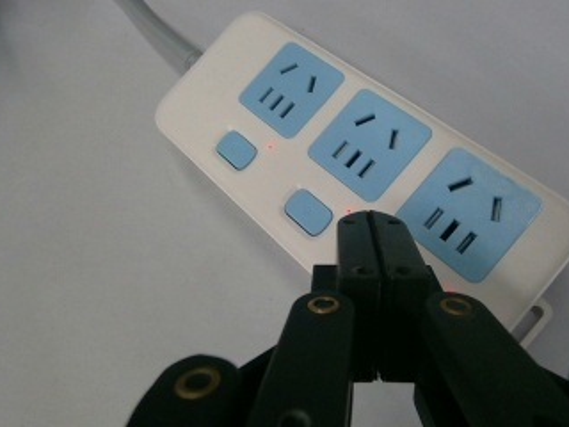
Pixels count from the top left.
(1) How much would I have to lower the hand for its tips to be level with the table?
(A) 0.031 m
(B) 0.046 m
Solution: (B) 0.046 m
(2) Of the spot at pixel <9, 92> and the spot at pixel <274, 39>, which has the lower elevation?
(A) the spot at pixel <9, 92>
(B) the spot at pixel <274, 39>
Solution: (A) the spot at pixel <9, 92>
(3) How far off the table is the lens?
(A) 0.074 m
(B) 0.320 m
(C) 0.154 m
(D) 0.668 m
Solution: (C) 0.154 m
